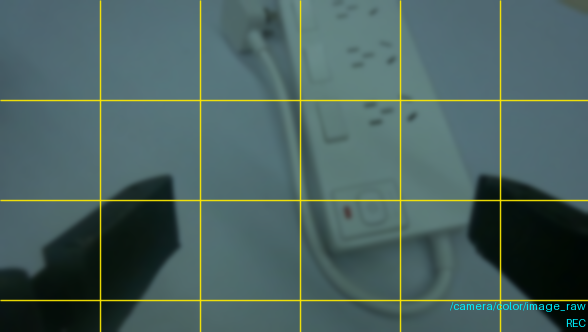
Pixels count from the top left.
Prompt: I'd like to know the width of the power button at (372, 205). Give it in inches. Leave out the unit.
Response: 0.5

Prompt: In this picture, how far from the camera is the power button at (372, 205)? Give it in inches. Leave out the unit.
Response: 6.5

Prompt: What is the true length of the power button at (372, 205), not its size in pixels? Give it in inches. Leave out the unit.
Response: 0.8

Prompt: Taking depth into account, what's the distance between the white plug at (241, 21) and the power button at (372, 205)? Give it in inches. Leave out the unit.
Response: 6.1

